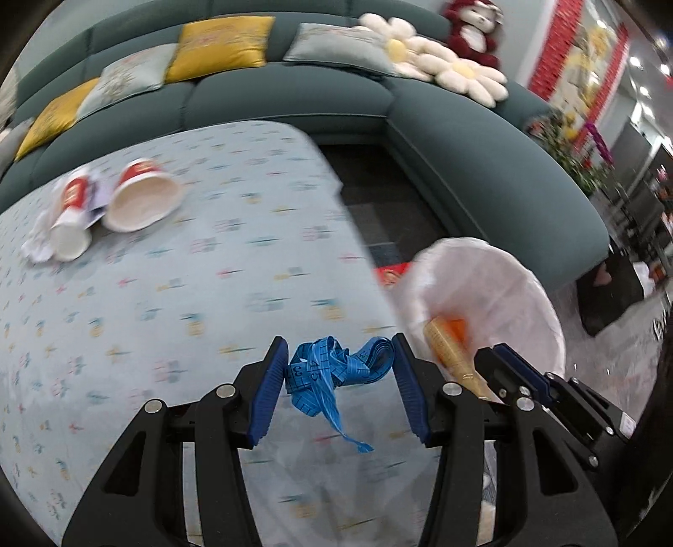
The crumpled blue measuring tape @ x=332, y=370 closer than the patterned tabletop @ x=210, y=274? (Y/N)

Y.

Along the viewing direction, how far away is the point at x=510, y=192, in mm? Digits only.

467

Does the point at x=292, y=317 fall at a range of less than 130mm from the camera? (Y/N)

N.

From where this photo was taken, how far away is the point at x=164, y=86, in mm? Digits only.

608

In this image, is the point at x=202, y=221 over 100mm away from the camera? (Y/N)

Y.

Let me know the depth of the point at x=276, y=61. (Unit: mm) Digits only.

857

